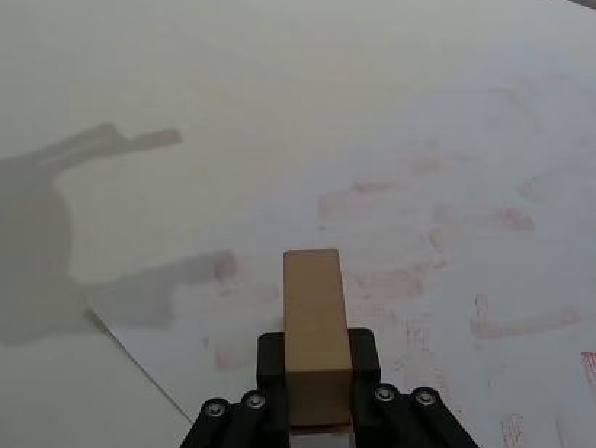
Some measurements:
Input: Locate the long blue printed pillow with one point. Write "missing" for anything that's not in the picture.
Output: missing
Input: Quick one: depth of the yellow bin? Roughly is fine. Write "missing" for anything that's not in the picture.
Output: missing
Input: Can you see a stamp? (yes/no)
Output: yes
